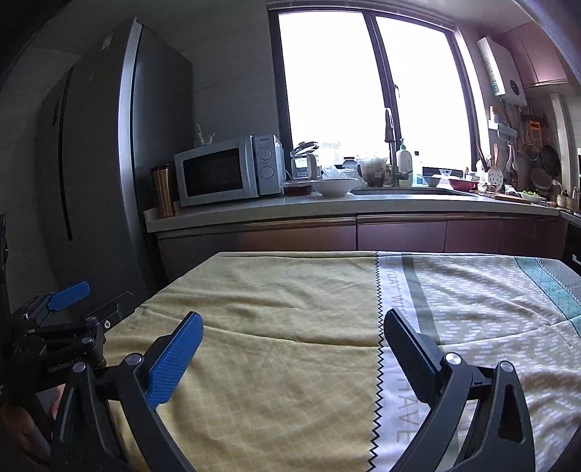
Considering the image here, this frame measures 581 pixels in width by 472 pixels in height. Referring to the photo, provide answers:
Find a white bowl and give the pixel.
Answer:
(334,186)

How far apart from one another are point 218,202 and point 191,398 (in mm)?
825

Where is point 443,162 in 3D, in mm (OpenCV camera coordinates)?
(1007, -597, 1148)

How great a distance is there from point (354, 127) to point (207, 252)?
1.075 metres

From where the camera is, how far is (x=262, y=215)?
668 millimetres

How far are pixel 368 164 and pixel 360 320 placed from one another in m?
0.969

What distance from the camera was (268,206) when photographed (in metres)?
0.657

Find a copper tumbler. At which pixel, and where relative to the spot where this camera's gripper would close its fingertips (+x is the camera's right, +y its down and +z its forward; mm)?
(162, 191), offset (-480, -260, 573)

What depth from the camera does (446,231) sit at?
632 millimetres

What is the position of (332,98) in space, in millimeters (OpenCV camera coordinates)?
(241, -918, 1089)

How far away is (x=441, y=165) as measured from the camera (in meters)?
1.158

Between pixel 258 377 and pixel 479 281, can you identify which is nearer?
pixel 258 377

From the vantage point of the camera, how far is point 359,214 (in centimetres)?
65.3

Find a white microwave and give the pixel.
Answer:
(229, 171)

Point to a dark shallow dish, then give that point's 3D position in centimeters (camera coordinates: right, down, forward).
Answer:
(299, 189), at (2.6, -24.6, 85.8)

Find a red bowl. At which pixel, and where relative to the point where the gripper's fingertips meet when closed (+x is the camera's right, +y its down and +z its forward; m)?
(461, 184), offset (0.900, -0.394, 0.767)

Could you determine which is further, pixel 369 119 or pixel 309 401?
pixel 369 119

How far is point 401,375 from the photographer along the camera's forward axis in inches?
6.58

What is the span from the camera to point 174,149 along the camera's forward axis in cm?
87.7

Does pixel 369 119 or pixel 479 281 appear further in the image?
pixel 369 119

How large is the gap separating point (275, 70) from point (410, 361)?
4.686ft

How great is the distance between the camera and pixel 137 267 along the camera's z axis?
66.5 cm
